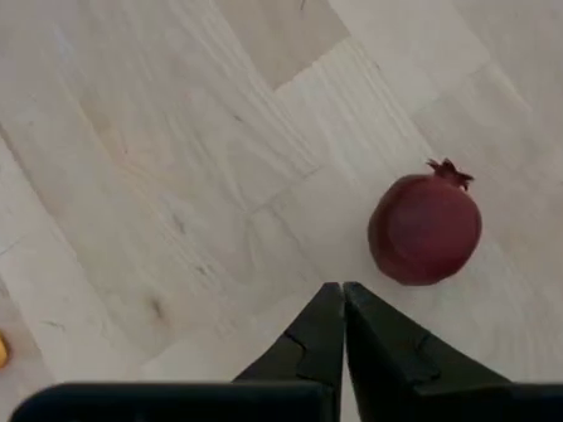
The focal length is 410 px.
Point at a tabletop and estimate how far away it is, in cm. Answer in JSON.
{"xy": [147, 150], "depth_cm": 21.6}
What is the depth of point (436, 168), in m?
0.18
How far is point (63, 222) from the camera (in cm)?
22.4
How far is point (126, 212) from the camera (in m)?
0.22
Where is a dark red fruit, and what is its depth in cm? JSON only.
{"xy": [425, 227], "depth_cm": 15.3}
